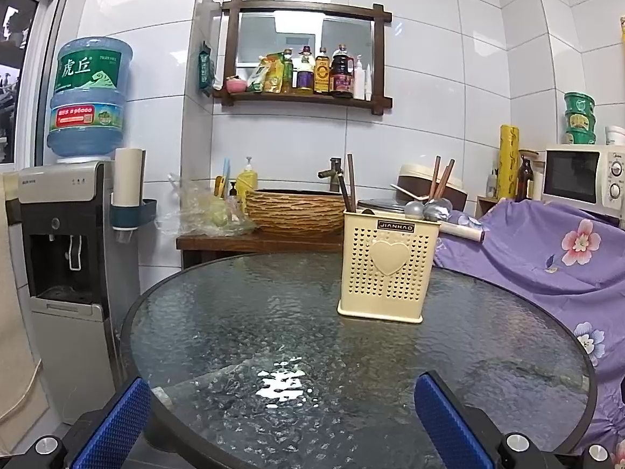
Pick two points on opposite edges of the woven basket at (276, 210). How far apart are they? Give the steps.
Real span ≈ 13.8 cm
Opposite edges: (295, 190), (295, 233)
Span in pixels = 233 − 190 = 43 px
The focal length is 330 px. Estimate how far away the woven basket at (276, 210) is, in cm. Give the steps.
Distance = focal length × real span ÷ span in pixels = 330 × 13.8 ÷ 43 = 105.9 cm
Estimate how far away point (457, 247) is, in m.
0.976
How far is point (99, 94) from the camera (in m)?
0.742
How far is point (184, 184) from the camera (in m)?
1.042
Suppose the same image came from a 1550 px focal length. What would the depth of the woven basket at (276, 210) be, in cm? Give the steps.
Distance = focal length × real span ÷ span in pixels = 1550 × 13.8 ÷ 43 = 497.4 cm
